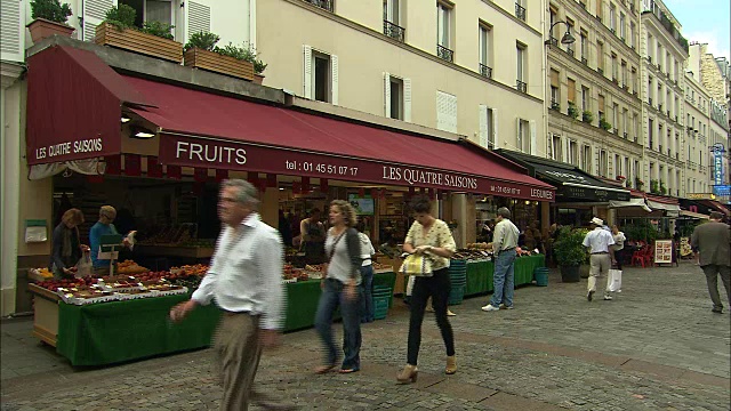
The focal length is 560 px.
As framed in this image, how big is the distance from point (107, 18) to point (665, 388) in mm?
8279

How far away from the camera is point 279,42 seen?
11.2m

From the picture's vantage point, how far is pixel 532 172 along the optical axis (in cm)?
1631

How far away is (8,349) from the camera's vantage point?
6312mm

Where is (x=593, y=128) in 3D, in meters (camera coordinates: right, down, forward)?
(10.41, -3.52, 25.69)

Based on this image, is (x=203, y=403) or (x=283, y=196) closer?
(x=203, y=403)

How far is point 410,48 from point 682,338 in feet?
32.3

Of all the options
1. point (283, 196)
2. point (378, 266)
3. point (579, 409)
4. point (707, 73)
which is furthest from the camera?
point (707, 73)

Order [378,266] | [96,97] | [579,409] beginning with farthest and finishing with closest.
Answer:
[378,266] > [96,97] > [579,409]

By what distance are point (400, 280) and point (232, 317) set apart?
289 inches

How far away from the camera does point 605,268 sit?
10883mm

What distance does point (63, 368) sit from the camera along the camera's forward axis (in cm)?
571

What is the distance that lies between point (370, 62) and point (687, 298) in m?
8.48

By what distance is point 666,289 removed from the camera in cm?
1277

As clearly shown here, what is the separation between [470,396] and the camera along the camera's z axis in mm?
4691

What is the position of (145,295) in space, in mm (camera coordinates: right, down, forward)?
(-2353, 960, 6020)

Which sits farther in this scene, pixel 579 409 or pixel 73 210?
pixel 73 210

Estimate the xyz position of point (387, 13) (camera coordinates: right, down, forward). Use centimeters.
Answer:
(57, -492, 1438)

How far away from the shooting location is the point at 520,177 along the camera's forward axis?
48.2 feet

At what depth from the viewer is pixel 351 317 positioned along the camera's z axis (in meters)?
5.36

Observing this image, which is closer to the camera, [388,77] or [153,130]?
[153,130]

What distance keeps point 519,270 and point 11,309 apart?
952 cm

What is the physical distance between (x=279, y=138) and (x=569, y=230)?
9.07 metres
